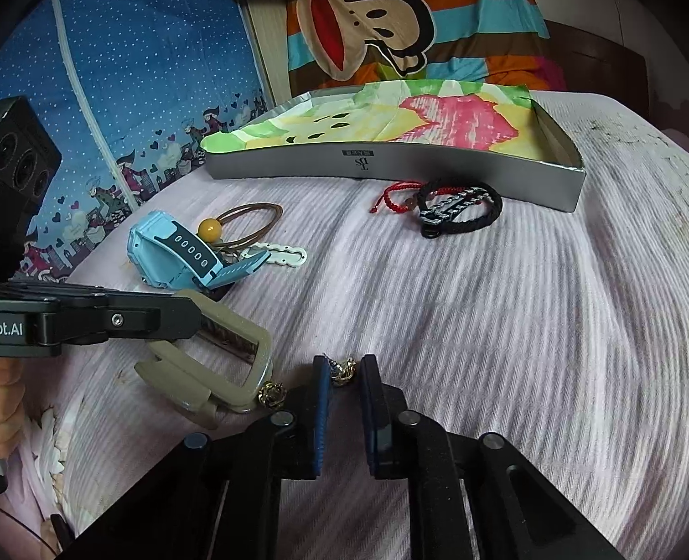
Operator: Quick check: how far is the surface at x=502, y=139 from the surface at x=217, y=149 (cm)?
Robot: Straight line: 30.2 centimeters.
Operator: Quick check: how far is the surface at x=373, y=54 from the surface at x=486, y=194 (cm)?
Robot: Straight line: 123.9 centimeters.
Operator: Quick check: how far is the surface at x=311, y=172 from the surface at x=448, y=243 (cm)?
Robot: Straight line: 13.1 centimeters.
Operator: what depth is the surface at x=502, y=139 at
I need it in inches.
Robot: The depth is 8.9 inches.
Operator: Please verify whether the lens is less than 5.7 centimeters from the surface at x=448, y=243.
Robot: Nope.
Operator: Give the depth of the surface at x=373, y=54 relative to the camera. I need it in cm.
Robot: I'd estimate 94.7 centimeters.
